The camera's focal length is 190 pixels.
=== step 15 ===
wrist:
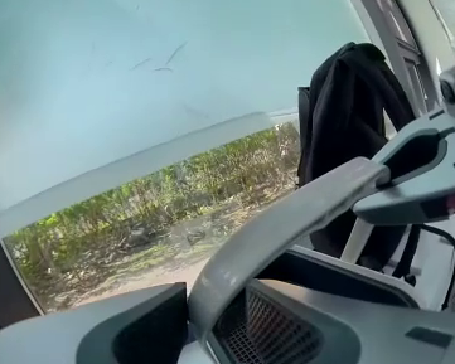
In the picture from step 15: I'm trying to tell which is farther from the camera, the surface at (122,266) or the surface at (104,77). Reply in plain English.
Between the surface at (104,77) and the surface at (122,266), the one that lies farther from the camera is the surface at (122,266).

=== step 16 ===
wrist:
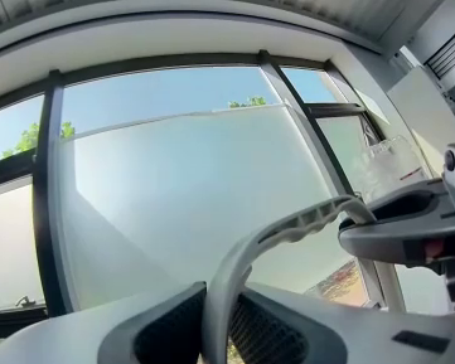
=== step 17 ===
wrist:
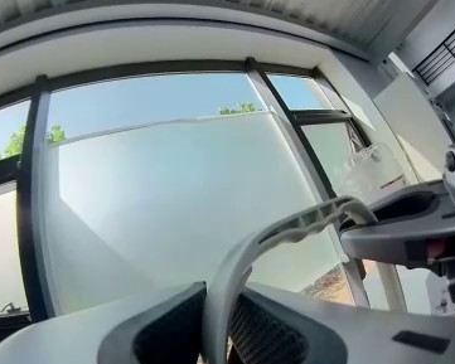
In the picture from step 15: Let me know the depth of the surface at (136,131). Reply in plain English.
Along the camera's viewing axis, the surface at (136,131) is 346 mm out.

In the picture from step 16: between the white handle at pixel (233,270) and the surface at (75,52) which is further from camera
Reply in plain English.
Measured from the camera, the farther of the white handle at pixel (233,270) and the surface at (75,52) is the surface at (75,52).

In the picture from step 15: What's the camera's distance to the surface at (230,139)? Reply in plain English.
Looking through the camera, the surface at (230,139) is about 428 mm away.

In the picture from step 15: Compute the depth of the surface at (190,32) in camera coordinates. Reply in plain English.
The surface at (190,32) lies at roughly 387 mm from the camera.

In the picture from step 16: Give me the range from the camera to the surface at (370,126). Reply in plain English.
The surface at (370,126) appears at a camera distance of 1627 mm.

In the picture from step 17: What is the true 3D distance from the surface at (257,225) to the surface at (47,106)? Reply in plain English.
The distance of the surface at (257,225) from the surface at (47,106) is about 1550 mm.

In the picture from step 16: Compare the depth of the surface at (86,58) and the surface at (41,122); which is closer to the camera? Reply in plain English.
For the surface at (86,58) versus the surface at (41,122), closer to the camera is the surface at (41,122).

